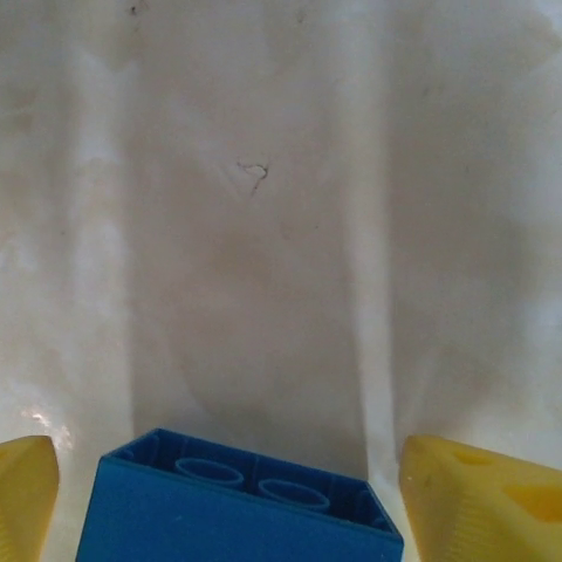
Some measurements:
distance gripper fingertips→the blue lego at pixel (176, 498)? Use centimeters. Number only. 2.7
